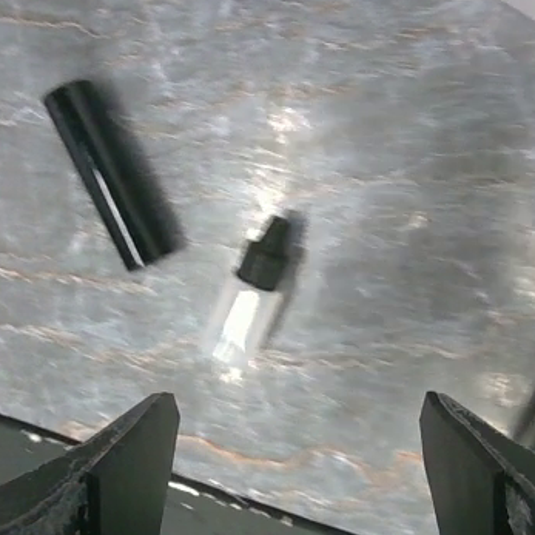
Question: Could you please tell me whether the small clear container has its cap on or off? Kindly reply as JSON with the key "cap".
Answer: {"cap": "on"}

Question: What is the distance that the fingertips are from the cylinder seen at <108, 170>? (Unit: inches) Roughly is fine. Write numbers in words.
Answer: four inches

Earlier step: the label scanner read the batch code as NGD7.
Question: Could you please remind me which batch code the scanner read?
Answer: The scanner read the batch code NGD7.

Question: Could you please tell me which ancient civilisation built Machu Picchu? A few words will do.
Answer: The Inca civilisation

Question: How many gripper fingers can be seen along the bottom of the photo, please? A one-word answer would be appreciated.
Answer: Two

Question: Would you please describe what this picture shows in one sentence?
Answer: A glossy black cylinder and a small clear bottle with a black top lie on a grey marbled surface, with two dark gripper fingers at the bottom of the view.

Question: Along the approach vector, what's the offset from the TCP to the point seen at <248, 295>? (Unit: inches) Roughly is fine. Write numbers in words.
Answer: two inches

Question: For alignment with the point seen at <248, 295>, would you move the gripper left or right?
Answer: left

